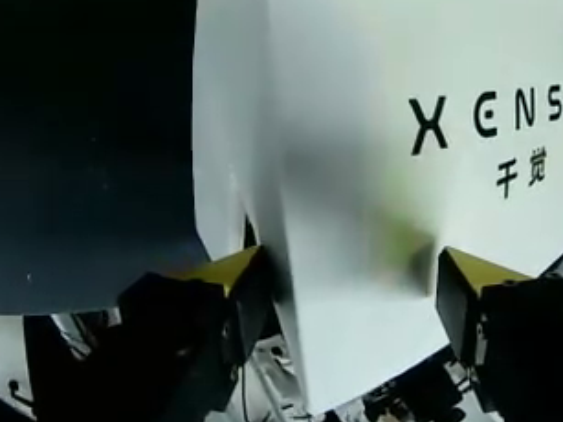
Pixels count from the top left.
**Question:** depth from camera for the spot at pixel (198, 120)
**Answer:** Depth: 13.7 centimeters.

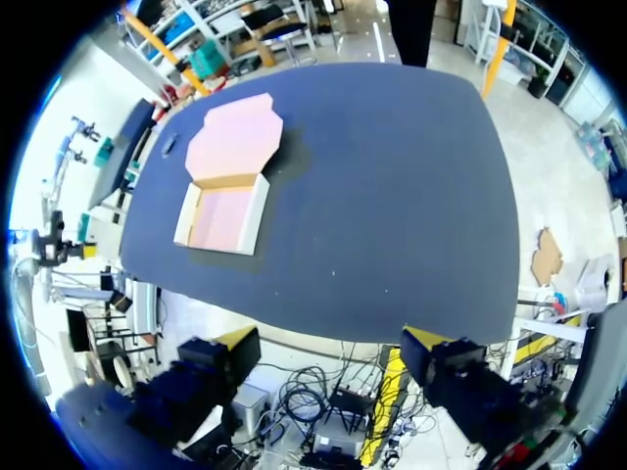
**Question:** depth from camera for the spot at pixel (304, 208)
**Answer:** Depth: 34.8 centimeters.

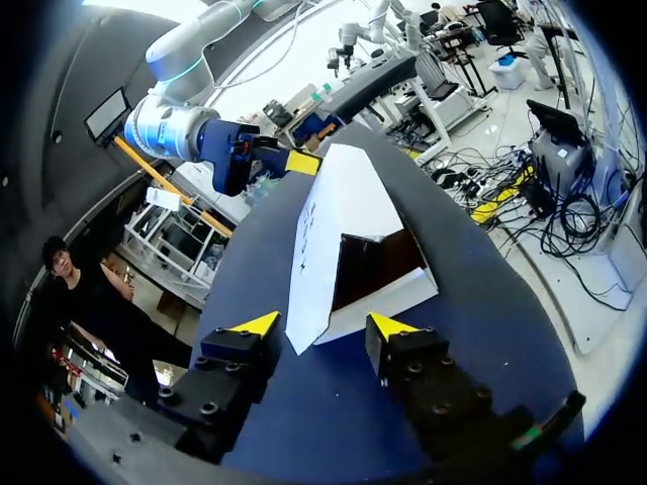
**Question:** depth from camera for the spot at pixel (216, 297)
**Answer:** Depth: 53.4 centimeters.

